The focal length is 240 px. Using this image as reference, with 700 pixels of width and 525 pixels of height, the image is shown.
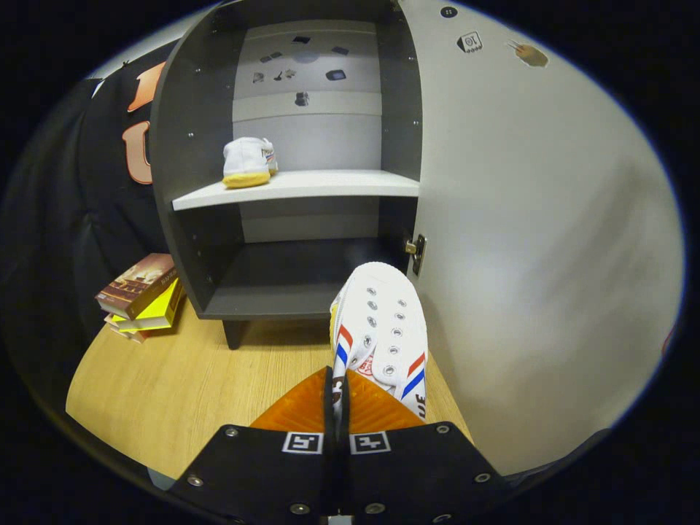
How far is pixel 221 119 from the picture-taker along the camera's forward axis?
36.0 centimetres

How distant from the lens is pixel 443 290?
0.902ft

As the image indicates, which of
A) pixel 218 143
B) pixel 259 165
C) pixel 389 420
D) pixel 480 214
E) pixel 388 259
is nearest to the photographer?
pixel 389 420

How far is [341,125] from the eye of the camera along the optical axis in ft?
1.52

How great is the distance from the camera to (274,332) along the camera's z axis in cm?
47.9

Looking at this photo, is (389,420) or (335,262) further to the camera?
(335,262)

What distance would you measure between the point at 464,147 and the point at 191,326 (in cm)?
64.1

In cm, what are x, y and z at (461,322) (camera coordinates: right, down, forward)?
(12.6, 7.5, 23.8)

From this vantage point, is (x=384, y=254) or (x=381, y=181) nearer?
(x=381, y=181)

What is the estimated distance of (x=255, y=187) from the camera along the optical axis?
0.27 metres

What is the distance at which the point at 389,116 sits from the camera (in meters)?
0.41

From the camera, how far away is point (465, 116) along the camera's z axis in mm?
171

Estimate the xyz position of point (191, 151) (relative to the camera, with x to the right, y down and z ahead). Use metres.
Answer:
(-0.249, -0.209, 0.280)

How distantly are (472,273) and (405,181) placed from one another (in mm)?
186

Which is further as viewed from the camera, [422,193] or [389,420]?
[422,193]

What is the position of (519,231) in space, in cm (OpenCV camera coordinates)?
(13.1, -2.9, 14.9)

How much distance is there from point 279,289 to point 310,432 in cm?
37.1

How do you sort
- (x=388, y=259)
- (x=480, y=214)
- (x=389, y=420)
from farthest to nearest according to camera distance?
1. (x=388, y=259)
2. (x=480, y=214)
3. (x=389, y=420)

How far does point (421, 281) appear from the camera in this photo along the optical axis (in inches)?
13.06

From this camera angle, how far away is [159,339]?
403 mm

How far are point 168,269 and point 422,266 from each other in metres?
0.58

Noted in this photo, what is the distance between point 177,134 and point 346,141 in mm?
367
